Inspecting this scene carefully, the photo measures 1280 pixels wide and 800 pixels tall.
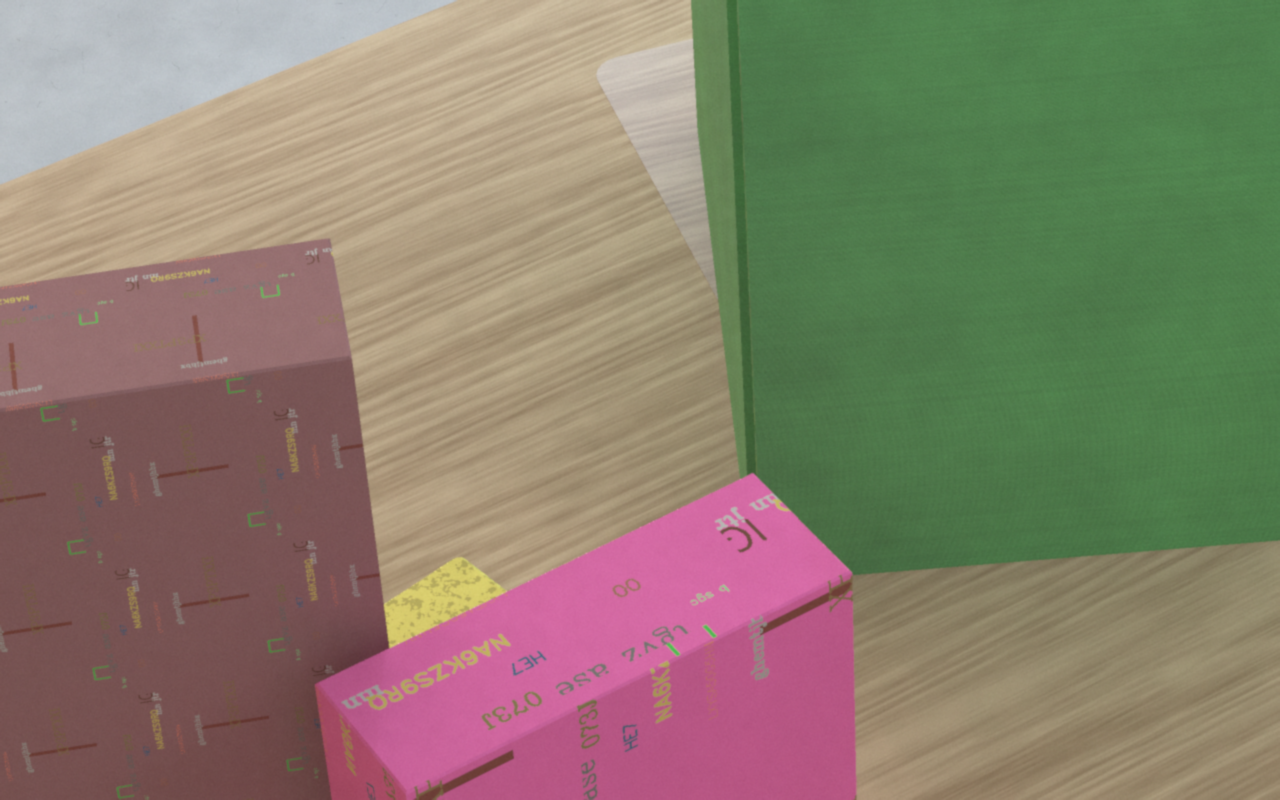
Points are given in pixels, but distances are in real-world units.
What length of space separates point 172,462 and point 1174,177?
407 millimetres

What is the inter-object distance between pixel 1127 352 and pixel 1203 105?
11.4 cm

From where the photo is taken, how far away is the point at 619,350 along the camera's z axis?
1.654m

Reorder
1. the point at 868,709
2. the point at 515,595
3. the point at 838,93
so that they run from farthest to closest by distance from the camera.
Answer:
the point at 868,709, the point at 838,93, the point at 515,595

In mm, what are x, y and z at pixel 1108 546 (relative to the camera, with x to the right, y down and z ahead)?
(178, 56, 1550)

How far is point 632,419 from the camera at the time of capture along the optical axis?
5.324 ft

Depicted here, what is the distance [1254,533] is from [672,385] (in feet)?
0.799

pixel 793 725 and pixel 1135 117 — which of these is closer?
pixel 793 725

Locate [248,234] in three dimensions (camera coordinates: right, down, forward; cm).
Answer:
(-16.5, -7.0, 172.0)

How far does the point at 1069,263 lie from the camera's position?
1.453m

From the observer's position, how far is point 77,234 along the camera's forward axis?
1725 millimetres

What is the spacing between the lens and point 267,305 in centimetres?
121.0

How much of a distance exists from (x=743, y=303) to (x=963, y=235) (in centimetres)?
8.4

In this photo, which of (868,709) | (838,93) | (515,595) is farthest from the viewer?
(868,709)

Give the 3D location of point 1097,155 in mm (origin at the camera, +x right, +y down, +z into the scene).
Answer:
(160, -85, 1421)

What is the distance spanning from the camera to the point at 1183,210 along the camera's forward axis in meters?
1.440

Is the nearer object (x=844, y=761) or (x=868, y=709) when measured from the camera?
(x=844, y=761)

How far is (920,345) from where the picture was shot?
1475 millimetres

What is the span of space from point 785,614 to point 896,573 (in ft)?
0.944

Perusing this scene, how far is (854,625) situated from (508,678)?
30.9 centimetres

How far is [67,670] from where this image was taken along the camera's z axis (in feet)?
4.118

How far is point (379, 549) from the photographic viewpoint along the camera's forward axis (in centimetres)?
157.5

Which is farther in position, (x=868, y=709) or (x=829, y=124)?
(x=868, y=709)
